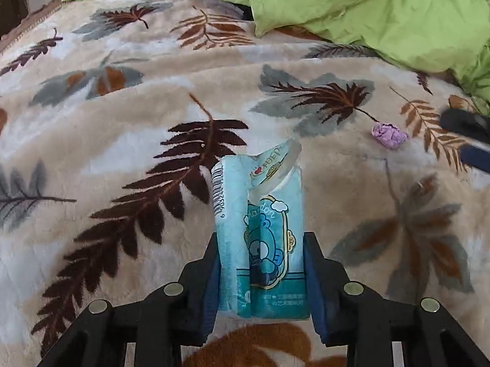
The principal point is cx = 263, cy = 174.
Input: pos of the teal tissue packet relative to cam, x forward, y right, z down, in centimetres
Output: (10.7, -0.1, 2.4)
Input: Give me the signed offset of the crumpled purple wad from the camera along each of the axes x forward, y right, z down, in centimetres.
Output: (23.8, 12.6, -3.7)
